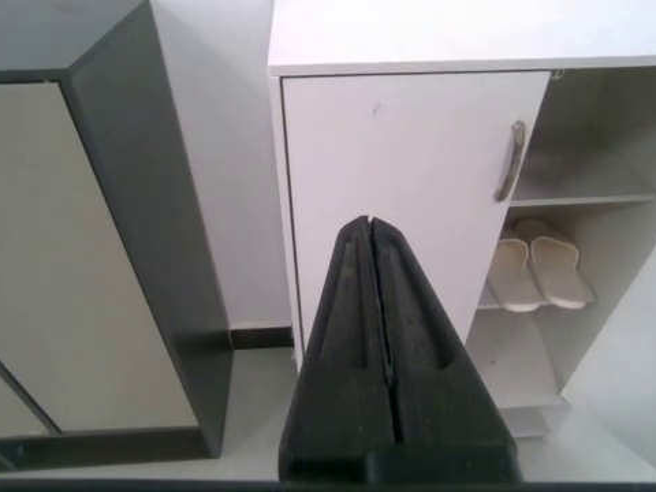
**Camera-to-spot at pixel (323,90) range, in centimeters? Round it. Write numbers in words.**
forty-two centimetres

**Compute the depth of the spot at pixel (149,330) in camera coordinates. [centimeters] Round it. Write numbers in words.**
sixty-three centimetres

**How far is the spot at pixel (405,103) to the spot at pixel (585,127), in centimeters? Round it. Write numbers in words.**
fifty-three centimetres

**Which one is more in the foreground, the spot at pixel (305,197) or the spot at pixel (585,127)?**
the spot at pixel (305,197)

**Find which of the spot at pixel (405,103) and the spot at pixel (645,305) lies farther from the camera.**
the spot at pixel (645,305)

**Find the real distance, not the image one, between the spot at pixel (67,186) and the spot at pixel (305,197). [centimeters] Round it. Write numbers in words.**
twenty-five centimetres

